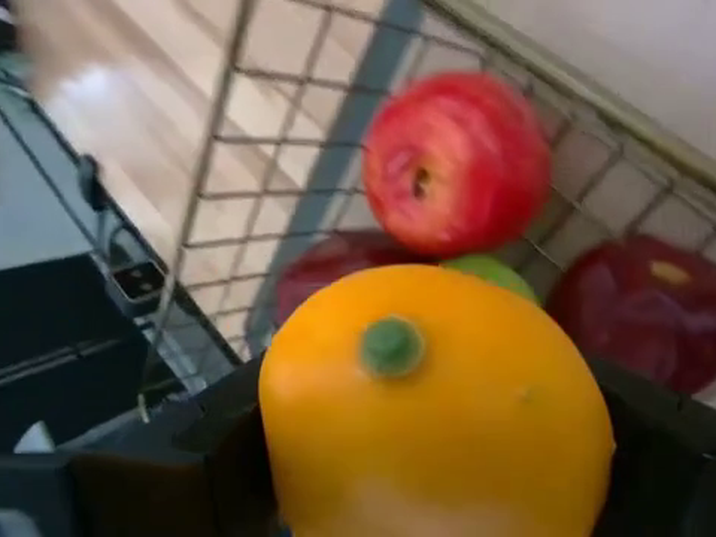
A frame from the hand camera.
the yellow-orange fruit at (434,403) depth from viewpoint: 2.1 inches.
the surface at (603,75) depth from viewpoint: 7.9 inches.
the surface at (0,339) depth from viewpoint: 79.0 inches.
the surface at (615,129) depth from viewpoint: 8.0 inches.
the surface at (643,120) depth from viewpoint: 7.7 inches.
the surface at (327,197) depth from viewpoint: 12.6 inches.
